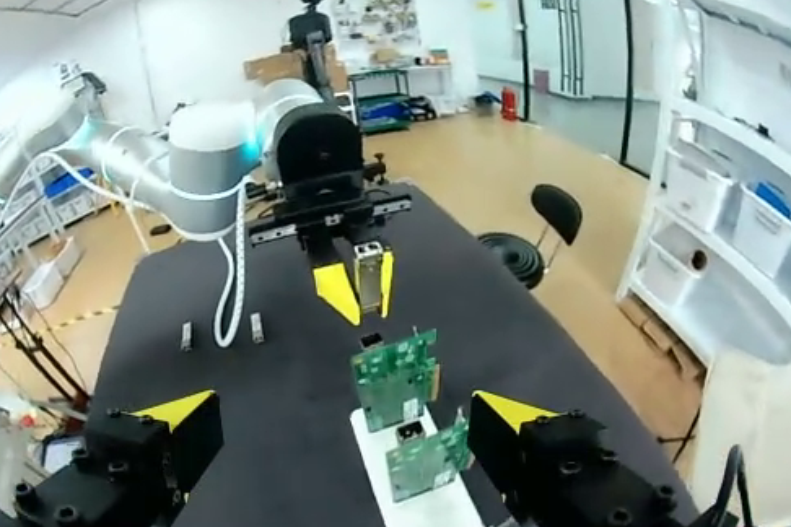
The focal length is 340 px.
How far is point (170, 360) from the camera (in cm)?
44.3
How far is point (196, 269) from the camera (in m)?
0.622
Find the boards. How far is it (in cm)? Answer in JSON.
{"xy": [396, 374], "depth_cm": 25.9}
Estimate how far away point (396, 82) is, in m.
3.532
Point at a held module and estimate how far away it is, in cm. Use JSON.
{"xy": [368, 275], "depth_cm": 20.0}
